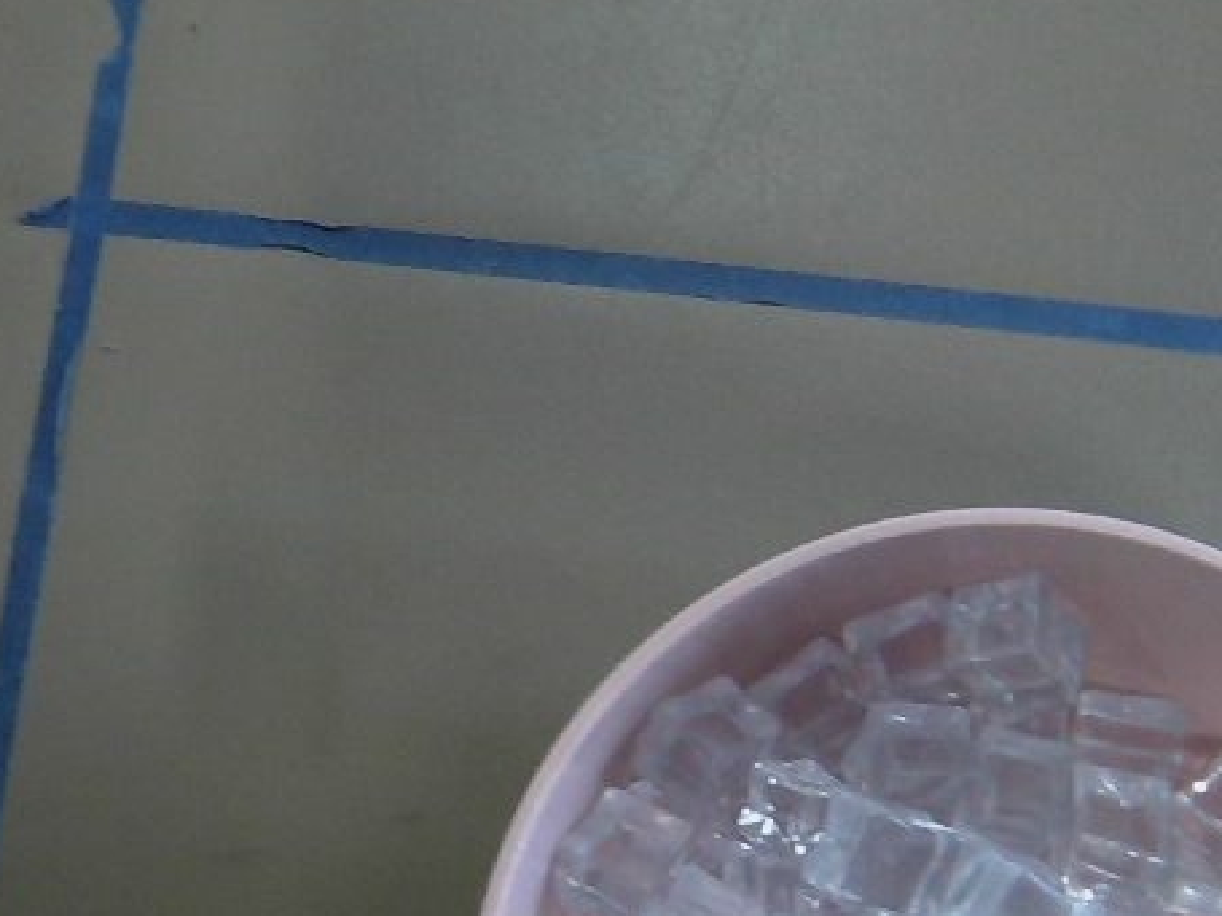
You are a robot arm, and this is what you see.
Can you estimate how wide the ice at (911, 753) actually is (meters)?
Approx. 0.026 m.
